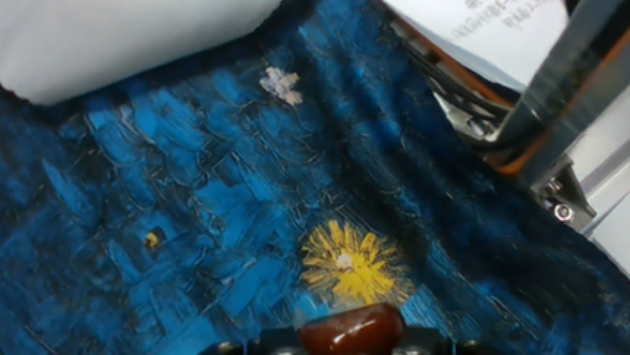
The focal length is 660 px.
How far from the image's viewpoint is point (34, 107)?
1.292ft

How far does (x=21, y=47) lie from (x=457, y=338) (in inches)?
10.92

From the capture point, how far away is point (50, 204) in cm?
37.8

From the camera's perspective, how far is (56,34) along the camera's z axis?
36.7 cm

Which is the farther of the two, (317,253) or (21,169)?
(21,169)

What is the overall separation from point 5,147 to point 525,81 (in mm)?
295

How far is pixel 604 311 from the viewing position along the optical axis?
34.1 cm

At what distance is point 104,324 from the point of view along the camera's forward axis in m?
0.358

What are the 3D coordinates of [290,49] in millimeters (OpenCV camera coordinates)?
(-14, -76, 393)

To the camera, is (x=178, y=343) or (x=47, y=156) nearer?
(x=178, y=343)

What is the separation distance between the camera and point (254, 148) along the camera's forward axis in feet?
1.246

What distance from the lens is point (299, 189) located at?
14.63 inches

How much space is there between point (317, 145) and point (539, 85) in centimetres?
15.3

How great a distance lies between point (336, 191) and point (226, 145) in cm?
6.8

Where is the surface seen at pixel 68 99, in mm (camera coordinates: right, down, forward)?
(-141, -45, 393)

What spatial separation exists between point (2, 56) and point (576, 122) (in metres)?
0.294

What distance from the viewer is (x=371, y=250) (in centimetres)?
36.0

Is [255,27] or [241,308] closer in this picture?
[241,308]

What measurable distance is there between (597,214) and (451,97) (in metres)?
0.104

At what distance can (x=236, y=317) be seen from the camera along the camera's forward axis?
13.95 inches

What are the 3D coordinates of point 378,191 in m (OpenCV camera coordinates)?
(0.035, 0.008, 0.365)
